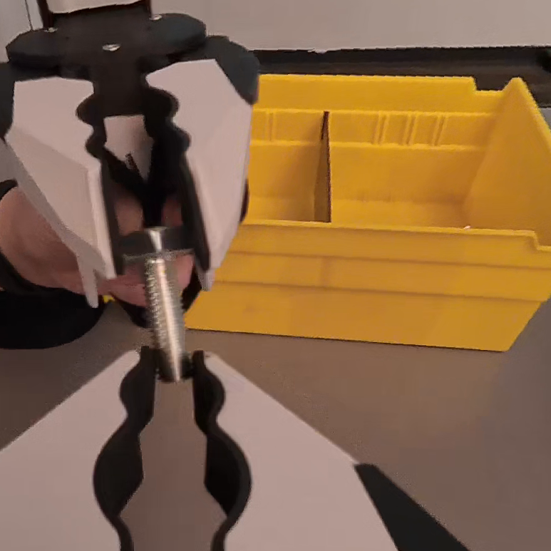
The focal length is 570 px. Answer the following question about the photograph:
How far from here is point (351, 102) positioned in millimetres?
529

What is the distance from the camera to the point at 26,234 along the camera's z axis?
11.42 inches

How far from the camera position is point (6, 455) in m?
0.086

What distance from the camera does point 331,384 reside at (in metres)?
0.392

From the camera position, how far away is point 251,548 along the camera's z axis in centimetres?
7.3

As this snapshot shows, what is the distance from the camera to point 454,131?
539 mm

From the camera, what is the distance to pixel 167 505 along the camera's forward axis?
306mm
